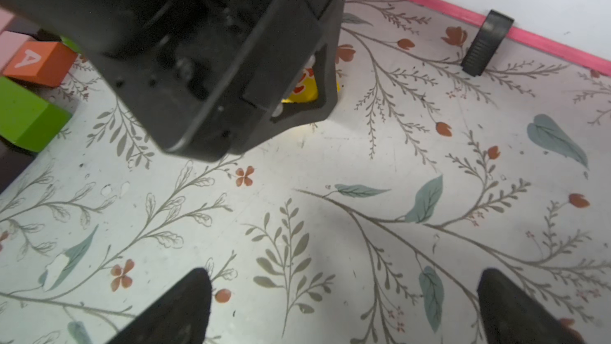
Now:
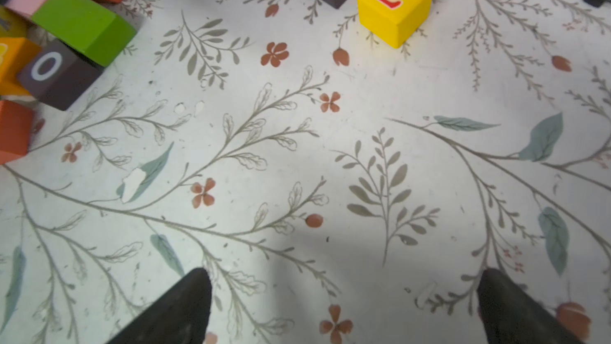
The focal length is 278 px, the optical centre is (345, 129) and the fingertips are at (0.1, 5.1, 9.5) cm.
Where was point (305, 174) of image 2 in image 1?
[217, 250]
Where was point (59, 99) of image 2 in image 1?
out of view
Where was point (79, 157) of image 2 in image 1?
[4, 247]
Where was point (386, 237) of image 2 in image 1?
[286, 307]
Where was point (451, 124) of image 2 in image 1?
[349, 191]
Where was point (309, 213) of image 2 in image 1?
[218, 289]
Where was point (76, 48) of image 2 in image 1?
[7, 139]
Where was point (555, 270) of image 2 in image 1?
[431, 327]
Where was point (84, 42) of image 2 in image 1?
[16, 132]
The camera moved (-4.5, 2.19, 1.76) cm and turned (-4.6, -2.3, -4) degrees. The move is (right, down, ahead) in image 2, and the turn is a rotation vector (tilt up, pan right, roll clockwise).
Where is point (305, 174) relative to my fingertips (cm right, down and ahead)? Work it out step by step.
Match in image 1: (217, 250)
Lens distortion: small
Corrected for the turn = (217, 250) rotated by (4.6, 2.3, 4) degrees = (227, 214)
Parallax in x = 227 - 305 = -78 px
Pixels from centre = 227 - 345 = -118 px
Depth = (focal length * move right - pixels from centre * move ahead) / parallax = (278 * (-4.5) - (-118) * 1.76) / (-78) = (-1251 - (-207.68)) / (-78) = -1043.32 / (-78) = 13.4 cm
Right of the camera ≈ -1.9 cm
Down from the camera ≈ 2.0 cm
Offset = (right, down, depth) - fingertips = (-1.9, 2.0, 13.4) - (0.1, 5.1, 9.5) = (-2.0, -3.1, 3.9) cm
Between the fingers? no
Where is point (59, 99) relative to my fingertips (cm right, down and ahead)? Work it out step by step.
Match in image 1: out of view, so can't triangulate
Depth ≈ 16.2 cm
Right of the camera ≈ -16.8 cm
Down from the camera ≈ -1.6 cm
Offset = (right, down, depth) - fingertips = (-16.8, -1.6, 16.2) - (0.1, 5.1, 9.5) = (-16.9, -6.7, 6.7) cm
Between the fingers? no
